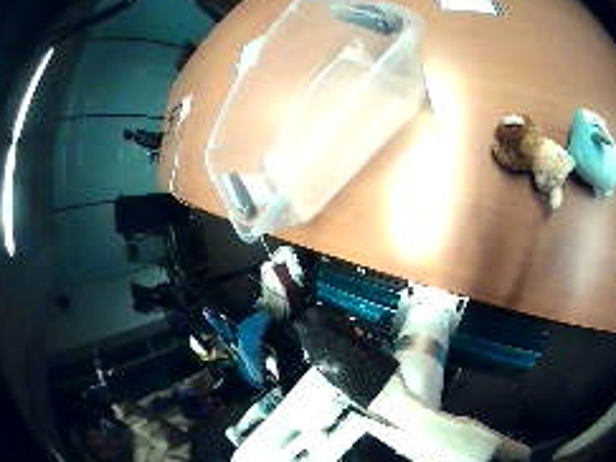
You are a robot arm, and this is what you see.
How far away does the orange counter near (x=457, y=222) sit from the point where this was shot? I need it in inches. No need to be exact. About 11in.
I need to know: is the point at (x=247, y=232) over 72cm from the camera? No
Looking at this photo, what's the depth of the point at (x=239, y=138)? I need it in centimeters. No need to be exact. About 46cm.
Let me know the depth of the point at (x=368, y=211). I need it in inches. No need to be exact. The camera is 15in from the point at (x=368, y=211).
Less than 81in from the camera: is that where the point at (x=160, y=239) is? No
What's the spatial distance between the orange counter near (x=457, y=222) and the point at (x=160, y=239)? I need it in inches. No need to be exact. My estimate is 150in.
